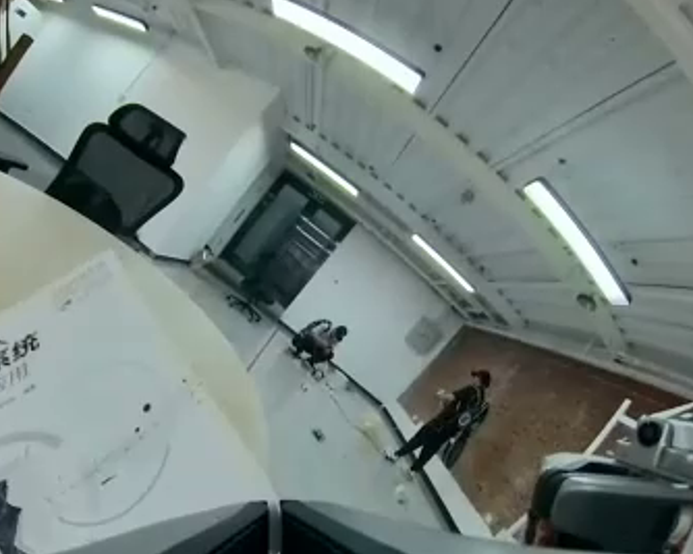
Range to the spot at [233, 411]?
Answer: Estimated at 0.40 meters.
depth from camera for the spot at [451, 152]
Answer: I'd say 2.96 meters.
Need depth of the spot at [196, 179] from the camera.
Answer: Close to 3.74 meters.
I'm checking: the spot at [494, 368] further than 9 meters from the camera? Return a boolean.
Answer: false
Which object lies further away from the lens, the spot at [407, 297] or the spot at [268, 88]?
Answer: The spot at [407, 297] lies farther out.
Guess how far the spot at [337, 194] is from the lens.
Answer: It's about 5.45 meters away.
